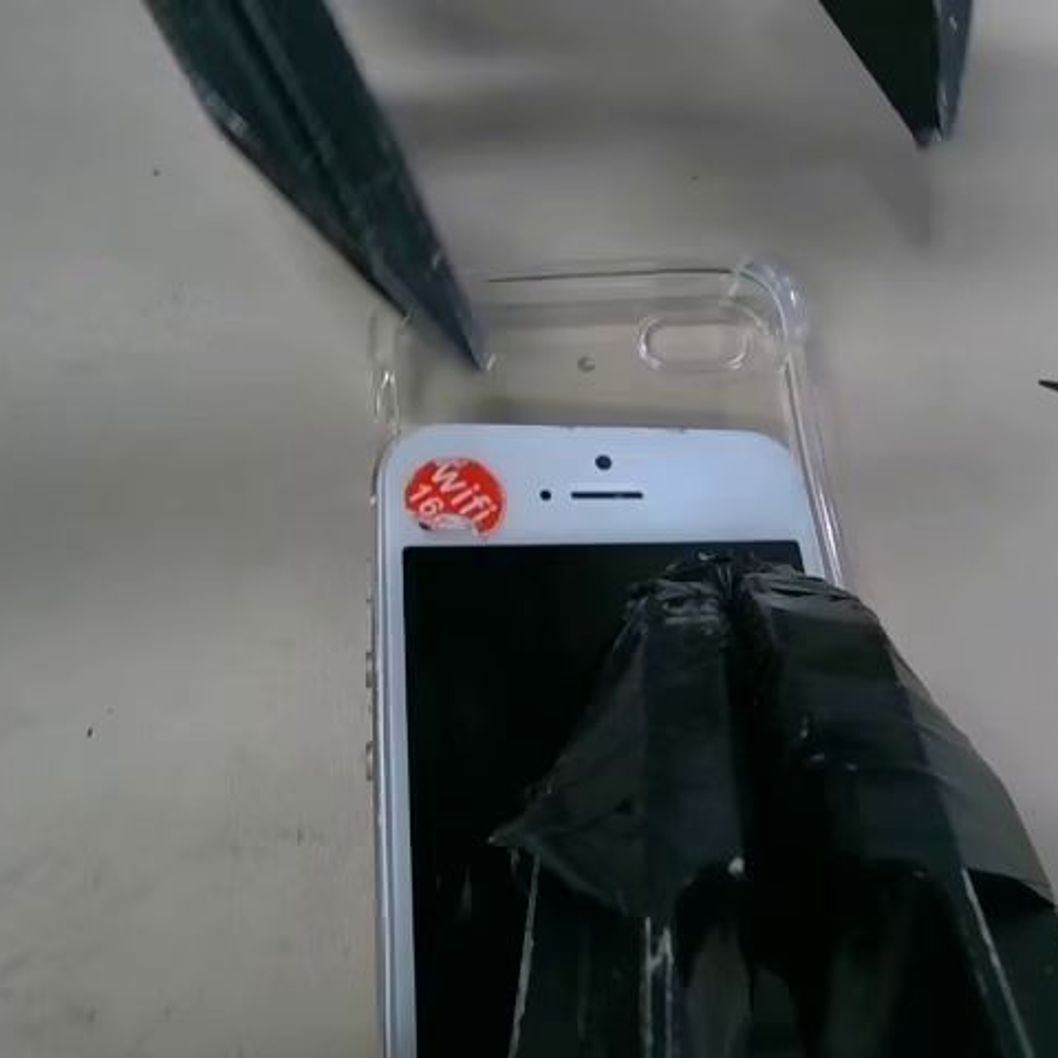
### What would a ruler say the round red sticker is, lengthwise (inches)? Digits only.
0.5

